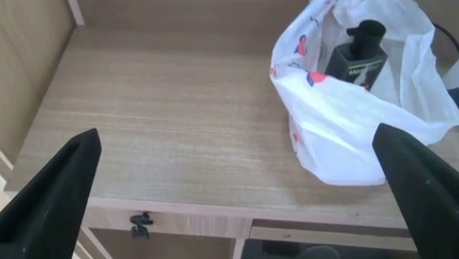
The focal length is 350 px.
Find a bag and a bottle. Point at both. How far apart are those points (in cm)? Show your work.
Bag: pixel (337, 113), depth ≈ 37.7 cm
Bottle: pixel (358, 57), depth ≈ 42.3 cm
Offset across the image ≈ 8.5 cm
Depth offset = 42.3 − 37.7 = 4.6 cm
Total distance = √(offset across the image² + depth offset²) = √(8.5² + 4.6²) = 9.7 cm
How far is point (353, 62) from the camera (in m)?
0.42
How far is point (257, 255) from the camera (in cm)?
108.9
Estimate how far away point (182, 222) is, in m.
0.51
